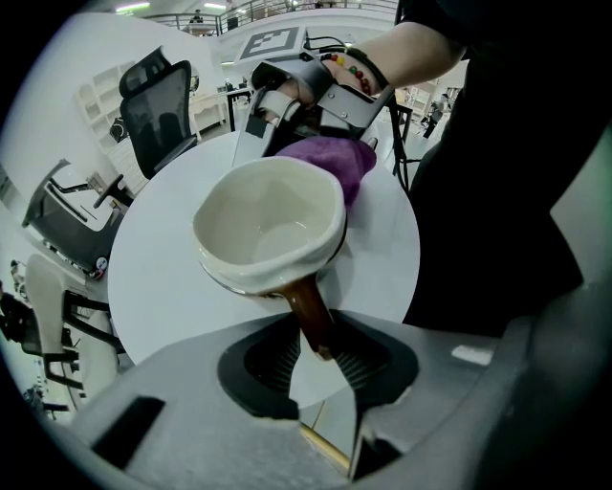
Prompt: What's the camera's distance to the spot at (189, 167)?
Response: 8.7 in or so.

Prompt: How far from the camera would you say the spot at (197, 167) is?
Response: Roughly 8.7 in from the viewpoint.

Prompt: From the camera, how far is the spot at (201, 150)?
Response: Close to 10.0 in.

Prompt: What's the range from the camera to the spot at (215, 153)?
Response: Maybe 9.7 in.

